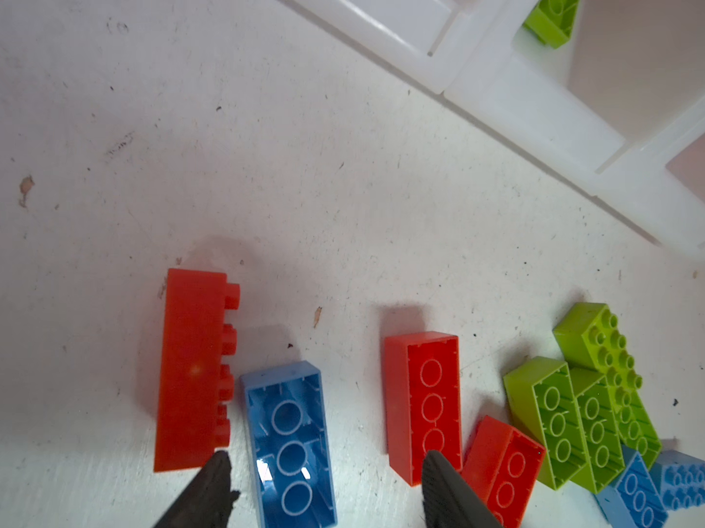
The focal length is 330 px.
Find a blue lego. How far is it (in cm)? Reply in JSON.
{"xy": [282, 391], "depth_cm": 13.6}
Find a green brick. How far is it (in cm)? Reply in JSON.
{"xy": [542, 401], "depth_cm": 19.2}
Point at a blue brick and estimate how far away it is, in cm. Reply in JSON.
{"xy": [681, 474], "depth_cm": 24.5}
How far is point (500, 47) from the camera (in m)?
0.140
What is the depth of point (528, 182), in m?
0.213
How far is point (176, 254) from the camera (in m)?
0.138
